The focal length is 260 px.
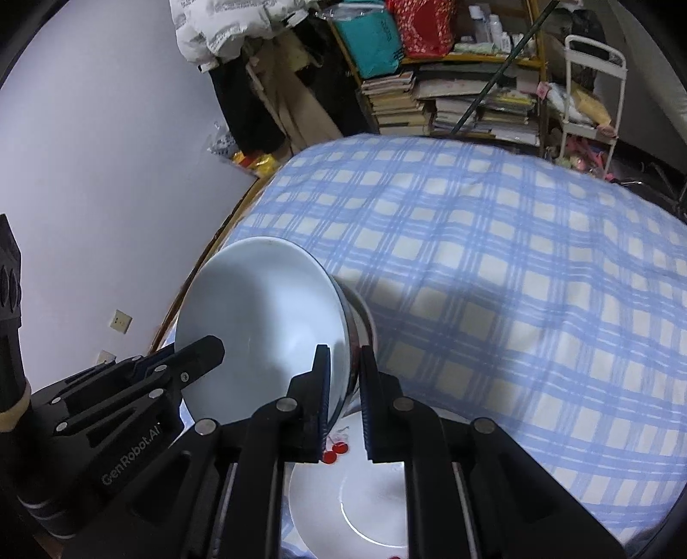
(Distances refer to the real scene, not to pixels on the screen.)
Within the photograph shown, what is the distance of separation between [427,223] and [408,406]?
25.7 centimetres

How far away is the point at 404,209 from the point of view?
0.318m

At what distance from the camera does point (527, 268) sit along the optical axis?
0.732 feet

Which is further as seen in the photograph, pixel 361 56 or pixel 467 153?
pixel 361 56

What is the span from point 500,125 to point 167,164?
131.9 cm

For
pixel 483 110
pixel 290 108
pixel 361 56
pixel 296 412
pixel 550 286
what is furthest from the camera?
pixel 290 108

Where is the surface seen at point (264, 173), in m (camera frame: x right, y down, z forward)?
(-0.346, -0.498, 1.069)

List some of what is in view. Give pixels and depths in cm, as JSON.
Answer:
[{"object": "plate", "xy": [357, 508], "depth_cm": 17.9}]

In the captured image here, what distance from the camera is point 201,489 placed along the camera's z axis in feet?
0.140

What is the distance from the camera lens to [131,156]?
0.702 m

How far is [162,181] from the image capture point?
85.4 centimetres

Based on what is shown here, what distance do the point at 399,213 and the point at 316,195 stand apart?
144 millimetres

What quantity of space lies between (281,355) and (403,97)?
38.36 inches

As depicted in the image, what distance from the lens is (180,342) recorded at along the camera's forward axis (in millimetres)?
136

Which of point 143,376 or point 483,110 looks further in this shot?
point 483,110

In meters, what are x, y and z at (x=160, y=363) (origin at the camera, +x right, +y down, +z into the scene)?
(-0.094, 0.040, 0.109)

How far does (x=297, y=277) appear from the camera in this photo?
0.469ft

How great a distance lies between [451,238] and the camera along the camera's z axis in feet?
0.884
